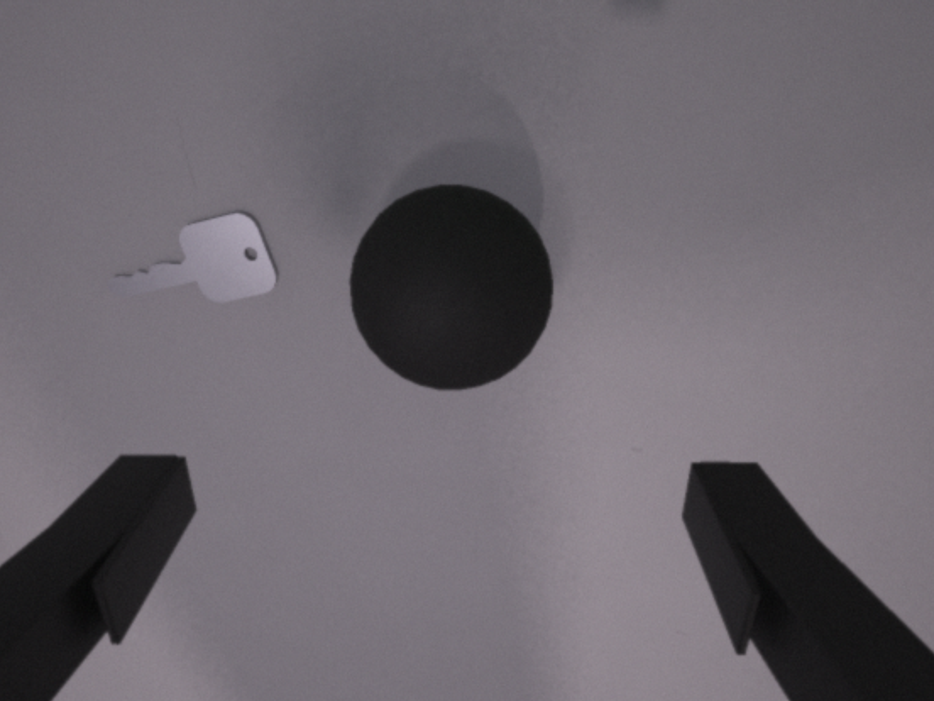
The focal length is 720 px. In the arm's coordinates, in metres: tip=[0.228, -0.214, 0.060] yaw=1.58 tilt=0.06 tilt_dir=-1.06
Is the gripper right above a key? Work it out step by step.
Key: pixel (212, 261)
Where the gripper would land: (461, 352)
Gap right in the image ≈ -0.077 m
Gap up in the image ≈ 0.004 m
Image right, in the arm's axes = (cos(yaw), sin(yaw)) = (cos(1.58), sin(1.58)) = (-0.009, 1.000)
Image up, in the arm's axes = (-sin(yaw), cos(yaw)) = (-1.000, -0.009)
Move = gap right × image right + gap up × image up = -0.077 × (-0.009, 1.000) + 0.004 × (-1.000, -0.009) = (-0.003, -0.077) m
Goal = tip + move = (0.228, -0.214) + (-0.003, -0.077) = (0.225, -0.291) m
Length of the move = √((-0.003)² + (-0.077)²) = 0.077 m
Lined up (within 0.02 m)? 0.077 ≥ 0.02, so no
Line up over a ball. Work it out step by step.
Ball: pixel (450, 287)
Where the gripper would land: (461, 352)
Gap right in the image ≈ -0.002 m
Gap up in the image ≈ 0.016 m
Image right, in the arm's axes = (cos(yaw), sin(yaw)) = (cos(1.58), sin(1.58)) = (-0.009, 1.000)
Image up, in the arm's axes = (-sin(yaw), cos(yaw)) = (-1.000, -0.009)
Move = gap right × image right + gap up × image up = -0.002 × (-0.009, 1.000) + 0.016 × (-1.000, -0.009) = (-0.016, -0.002) m
Goal = tip + move = (0.228, -0.214) + (-0.016, -0.002) = (0.212, -0.216) m
Length of the move = √((-0.016)² + (-0.002)²) = 0.016 m
Lined up before moving (within 0.02 m)? 0.016 < 0.02, so yes
